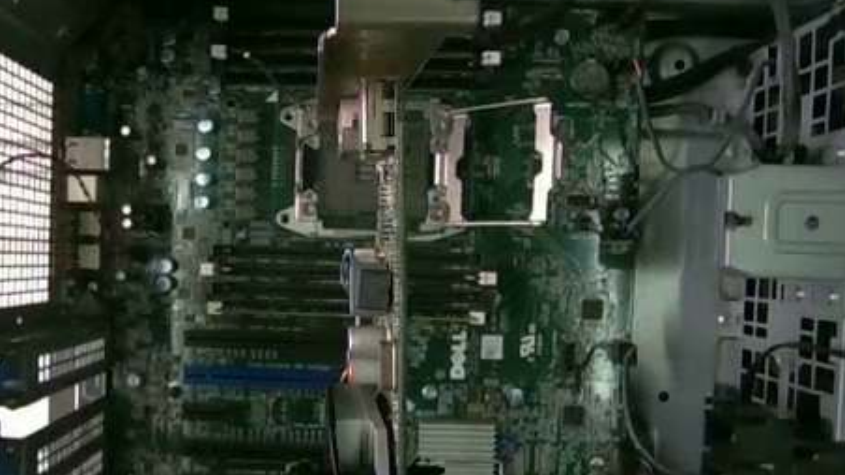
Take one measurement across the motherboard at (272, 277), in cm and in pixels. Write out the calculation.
True size ≈ 30.1 cm
Endpoints: (79, 273), (630, 287)
Size in the image = √((630 − 79)² + (287 − 273)²) = 551 px
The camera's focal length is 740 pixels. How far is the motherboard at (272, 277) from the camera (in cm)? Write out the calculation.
Depth = focal length × true size ÷ size in the image = 740 × 30.1 ÷ 551 = 40.4 cm
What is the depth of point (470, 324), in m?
0.40
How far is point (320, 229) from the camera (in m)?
0.40
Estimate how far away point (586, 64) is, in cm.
39.0
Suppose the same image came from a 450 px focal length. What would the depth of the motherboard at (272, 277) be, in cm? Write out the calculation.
Depth = focal length × true size ÷ size in the image = 450 × 30.1 ÷ 551 = 24.6 cm
